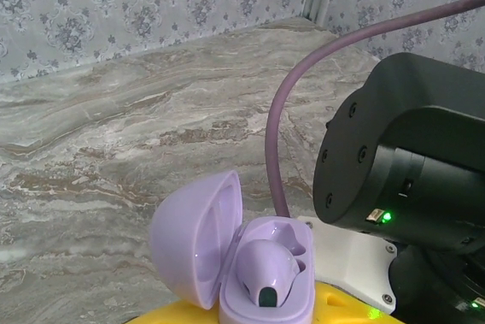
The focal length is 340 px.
**Question:** Could you tell me the width of the lilac earbud? Tell me briefly.
**Answer:** Something like 0.014 metres.

**Question:** Tell me the distance from the camera to the lilac earbud. Answer in a sentence.
**Answer:** Its depth is about 0.067 metres.

**Question:** Please report the distance between the lens and the lilac charging case. Tell me briefly.
**Answer:** Roughly 0.065 metres from the viewpoint.

**Question:** How far is the lilac charging case @ <198, 237> to the lilac earbud @ <266, 267>? Answer in a sentence.
**Answer:** It's about 0.015 metres.

